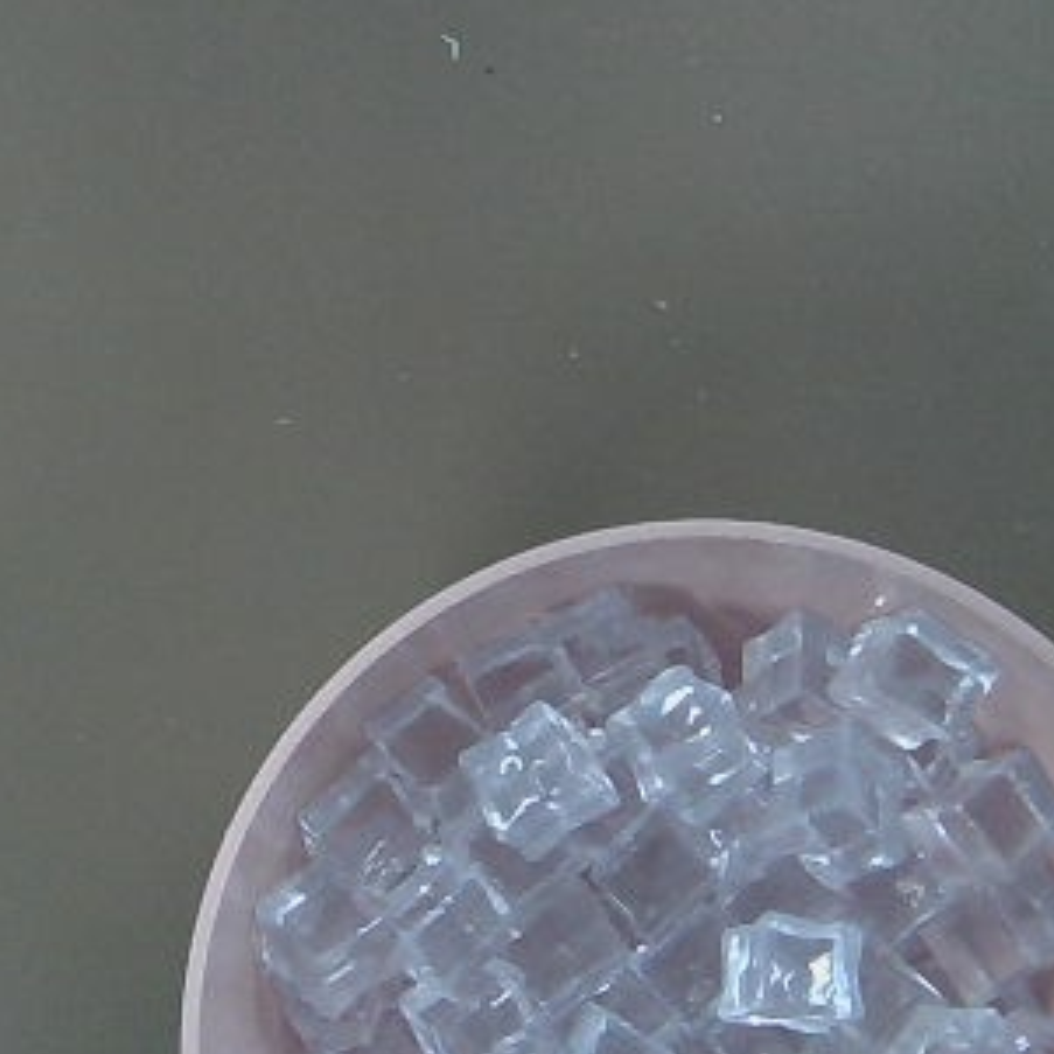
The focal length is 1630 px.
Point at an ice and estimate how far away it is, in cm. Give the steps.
Pixel: (537, 782)
Edge pixels: (484, 815), (586, 747)
Span in the image = √((586 − 484)² + (815 − 747)²) = 123 px
Real span ≈ 2.5 cm
Depth = focal length × real span ÷ span in the image = 1630 × 2.5 ÷ 123 = 33.1 cm
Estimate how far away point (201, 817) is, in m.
0.405
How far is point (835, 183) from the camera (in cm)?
40.6
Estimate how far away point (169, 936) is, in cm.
40.3
